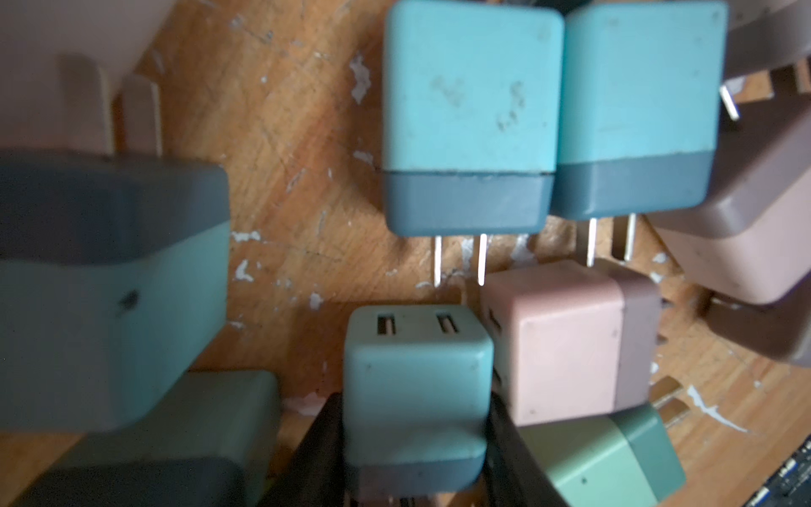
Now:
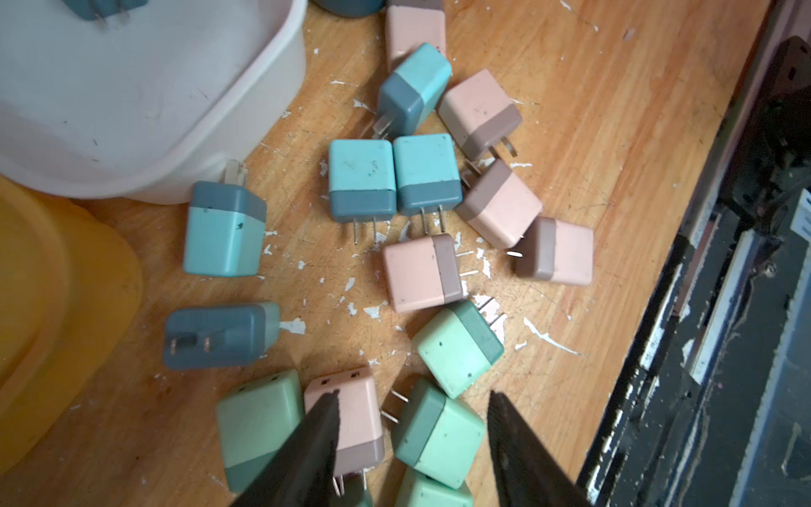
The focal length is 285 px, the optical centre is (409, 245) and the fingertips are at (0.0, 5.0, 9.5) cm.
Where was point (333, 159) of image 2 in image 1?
[401, 65]
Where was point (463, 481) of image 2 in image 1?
out of view
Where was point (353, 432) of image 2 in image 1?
out of view
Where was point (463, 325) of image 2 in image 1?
[631, 448]
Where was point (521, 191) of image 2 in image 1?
out of view
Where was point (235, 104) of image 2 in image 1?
out of view
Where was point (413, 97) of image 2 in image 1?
out of view
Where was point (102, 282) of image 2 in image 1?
out of view
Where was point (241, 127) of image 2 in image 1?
out of view
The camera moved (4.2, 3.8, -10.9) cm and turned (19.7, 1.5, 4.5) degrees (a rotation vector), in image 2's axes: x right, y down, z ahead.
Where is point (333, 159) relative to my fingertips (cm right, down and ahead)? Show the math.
In image 1: (401, 65)
Lens distortion: small
Corrected for the turn = (401, 65) rotated by (-19.7, -1.5, -4.5) degrees = (386, 182)
Shift in x = 386 - 333 = 53 px
Pixels from centre = 386 - 409 = -23 px
Depth = (focal length × move right - pixels from centre × move ahead) / shift = (285 × 4.2 - (-23) × (-10.9)) / 53 = (1197 - 250.7) / 53 = 946.3 / 53 = 17.9 cm
Right of the camera ≈ -4.8 cm
Down from the camera ≈ -5.1 cm
From the fingertips = (right, down, depth) - fingertips = (-4.8, -5.1, 17.9) - (0.0, 5.0, 9.5) = (-4.8, -10.1, 8.4) cm
If I closed now, would that point be between the fingertips? no
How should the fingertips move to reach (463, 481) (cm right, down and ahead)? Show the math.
In image 1: out of view, so can't triangulate
Depth by eye ≈ 16.9 cm
Right of the camera ≈ 3.1 cm
Down from the camera ≈ 13.1 cm
From the fingertips = (right, down, depth) - fingertips = (3.1, 13.1, 16.9) - (0.0, 5.0, 9.5) = (3.1, 8.1, 7.4) cm
If I closed now, would that point be between the fingertips? no
